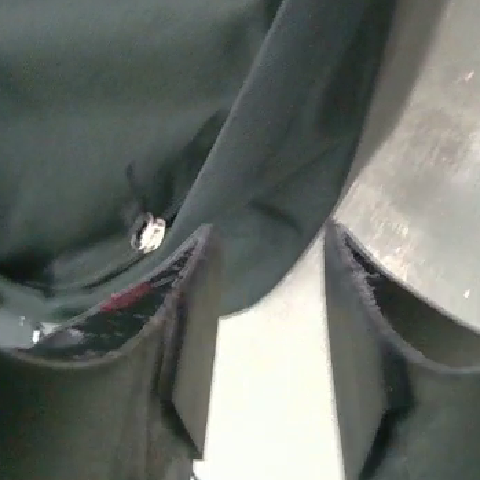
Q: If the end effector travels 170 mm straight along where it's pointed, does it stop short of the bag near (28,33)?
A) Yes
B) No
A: B
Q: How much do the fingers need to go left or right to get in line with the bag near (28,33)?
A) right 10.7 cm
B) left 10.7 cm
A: B
